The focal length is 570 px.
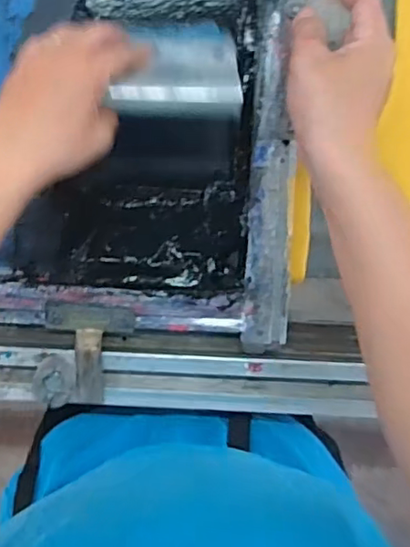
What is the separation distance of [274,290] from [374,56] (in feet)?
0.73

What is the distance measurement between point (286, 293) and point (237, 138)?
14.8 centimetres

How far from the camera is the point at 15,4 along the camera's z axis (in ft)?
1.56

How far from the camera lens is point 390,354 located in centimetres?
37.7

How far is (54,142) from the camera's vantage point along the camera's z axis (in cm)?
36.3

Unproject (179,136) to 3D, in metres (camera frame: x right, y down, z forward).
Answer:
(-0.025, -0.128, 0.521)

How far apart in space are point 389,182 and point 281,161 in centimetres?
13.1

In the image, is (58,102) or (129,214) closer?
(58,102)

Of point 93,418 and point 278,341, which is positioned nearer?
point 278,341

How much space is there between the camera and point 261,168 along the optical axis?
1.682 ft

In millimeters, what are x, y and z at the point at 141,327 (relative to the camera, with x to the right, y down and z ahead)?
(-62, 48, 546)

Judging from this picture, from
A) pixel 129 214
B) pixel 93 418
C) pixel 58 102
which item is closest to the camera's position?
pixel 58 102

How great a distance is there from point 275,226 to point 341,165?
0.447 feet

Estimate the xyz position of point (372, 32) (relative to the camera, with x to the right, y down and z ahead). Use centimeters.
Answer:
(11.6, -17.2, 41.2)

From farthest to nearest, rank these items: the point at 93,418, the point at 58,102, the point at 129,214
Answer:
1. the point at 93,418
2. the point at 129,214
3. the point at 58,102

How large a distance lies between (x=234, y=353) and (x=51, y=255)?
19.8 centimetres

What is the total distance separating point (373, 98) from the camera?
15.86 inches

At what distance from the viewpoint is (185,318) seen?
551 millimetres

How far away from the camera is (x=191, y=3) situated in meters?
0.49

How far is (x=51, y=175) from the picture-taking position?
374mm

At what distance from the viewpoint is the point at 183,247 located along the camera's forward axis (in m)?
0.55

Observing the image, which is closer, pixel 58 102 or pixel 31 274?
pixel 58 102

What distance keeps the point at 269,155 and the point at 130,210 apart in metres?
0.14
